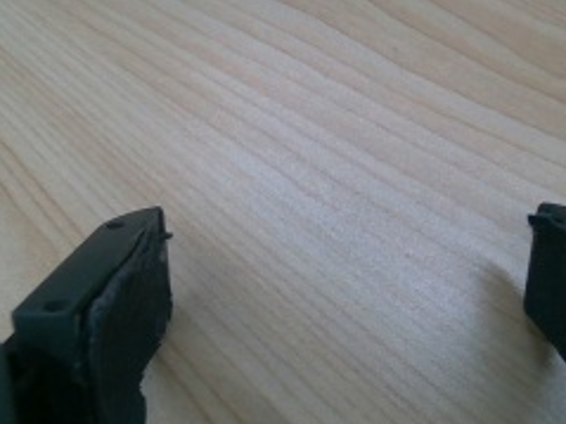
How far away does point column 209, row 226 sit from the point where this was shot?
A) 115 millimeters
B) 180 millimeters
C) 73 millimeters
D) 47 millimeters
A)

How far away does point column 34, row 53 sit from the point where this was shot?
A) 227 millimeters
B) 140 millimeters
B)

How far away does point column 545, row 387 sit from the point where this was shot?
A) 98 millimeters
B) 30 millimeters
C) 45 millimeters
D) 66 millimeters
A)

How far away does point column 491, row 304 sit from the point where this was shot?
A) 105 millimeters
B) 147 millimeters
A)

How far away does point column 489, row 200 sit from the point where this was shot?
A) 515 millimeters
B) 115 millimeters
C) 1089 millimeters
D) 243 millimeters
B)

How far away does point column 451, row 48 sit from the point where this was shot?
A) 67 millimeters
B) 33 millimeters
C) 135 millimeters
C)

